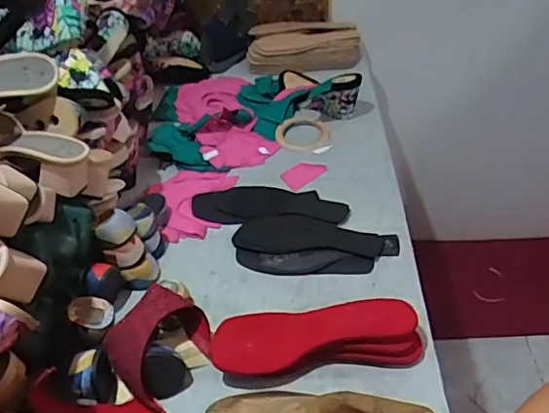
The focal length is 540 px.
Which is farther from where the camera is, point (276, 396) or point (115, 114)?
point (115, 114)

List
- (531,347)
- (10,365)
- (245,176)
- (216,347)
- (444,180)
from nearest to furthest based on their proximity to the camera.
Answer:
(10,365)
(216,347)
(245,176)
(531,347)
(444,180)

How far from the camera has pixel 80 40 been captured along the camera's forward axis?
33.35 inches

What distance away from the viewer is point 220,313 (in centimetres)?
72.6

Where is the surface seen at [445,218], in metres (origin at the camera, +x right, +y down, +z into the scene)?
(0.569, 0.041, 1.805)

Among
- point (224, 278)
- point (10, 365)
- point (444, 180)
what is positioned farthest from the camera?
point (444, 180)

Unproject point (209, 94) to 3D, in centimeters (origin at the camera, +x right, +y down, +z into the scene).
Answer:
(-13.9, -23.9, 116.0)

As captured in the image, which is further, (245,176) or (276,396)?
(245,176)

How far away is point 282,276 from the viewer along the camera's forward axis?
2.527ft

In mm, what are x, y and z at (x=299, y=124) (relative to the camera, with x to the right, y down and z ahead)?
(49, -163, 1076)

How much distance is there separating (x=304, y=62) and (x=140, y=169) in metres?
0.469

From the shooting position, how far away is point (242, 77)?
1.253 metres

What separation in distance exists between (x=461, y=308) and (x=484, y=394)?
0.273m

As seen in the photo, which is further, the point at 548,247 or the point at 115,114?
the point at 548,247

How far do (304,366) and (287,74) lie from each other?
2.492 feet

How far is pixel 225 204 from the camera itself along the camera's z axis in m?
0.891

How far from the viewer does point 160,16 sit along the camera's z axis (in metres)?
1.218

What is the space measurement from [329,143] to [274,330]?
45.7 centimetres

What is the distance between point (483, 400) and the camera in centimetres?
143.5

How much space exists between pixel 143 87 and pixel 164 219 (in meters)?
0.328

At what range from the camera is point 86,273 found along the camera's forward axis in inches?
27.91

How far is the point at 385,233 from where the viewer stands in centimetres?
82.1

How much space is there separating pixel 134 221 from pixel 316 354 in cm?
31.8
